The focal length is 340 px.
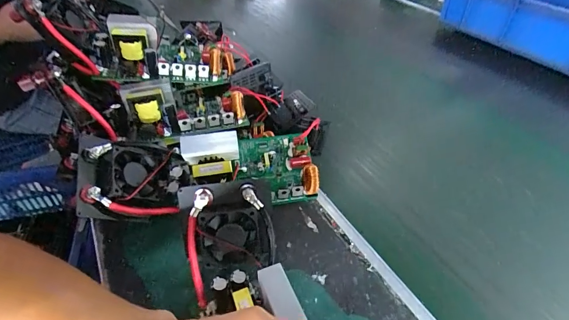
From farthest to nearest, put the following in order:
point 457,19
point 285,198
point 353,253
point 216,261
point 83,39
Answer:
point 457,19
point 83,39
point 285,198
point 353,253
point 216,261

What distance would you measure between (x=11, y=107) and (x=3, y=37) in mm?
211

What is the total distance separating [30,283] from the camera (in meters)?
0.279

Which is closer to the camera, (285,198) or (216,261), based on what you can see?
(216,261)

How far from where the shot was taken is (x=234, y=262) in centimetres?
36.1

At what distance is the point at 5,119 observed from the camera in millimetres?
1030

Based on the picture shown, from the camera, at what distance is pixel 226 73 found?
60.8 centimetres

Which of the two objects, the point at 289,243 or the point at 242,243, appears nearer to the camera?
the point at 242,243

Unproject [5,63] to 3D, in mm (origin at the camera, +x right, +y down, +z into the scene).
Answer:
(-767, -264, 936)

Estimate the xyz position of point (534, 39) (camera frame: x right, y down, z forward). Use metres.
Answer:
(0.618, -0.297, 0.842)

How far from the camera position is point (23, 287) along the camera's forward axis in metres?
0.276

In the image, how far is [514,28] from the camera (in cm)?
84.8

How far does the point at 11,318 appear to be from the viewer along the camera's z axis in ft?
0.872

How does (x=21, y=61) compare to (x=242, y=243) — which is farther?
(x=21, y=61)

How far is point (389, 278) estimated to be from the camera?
1.259 feet

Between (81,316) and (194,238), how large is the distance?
0.120 meters

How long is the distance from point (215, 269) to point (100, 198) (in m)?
0.149

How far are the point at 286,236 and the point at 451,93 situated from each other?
30.50 inches

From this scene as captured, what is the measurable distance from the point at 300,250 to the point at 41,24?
45.8 cm

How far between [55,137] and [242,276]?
39.80 inches

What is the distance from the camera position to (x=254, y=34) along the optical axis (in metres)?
1.232

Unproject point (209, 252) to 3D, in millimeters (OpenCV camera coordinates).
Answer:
(-79, 97, 357)

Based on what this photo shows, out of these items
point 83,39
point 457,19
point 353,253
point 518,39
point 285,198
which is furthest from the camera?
point 457,19
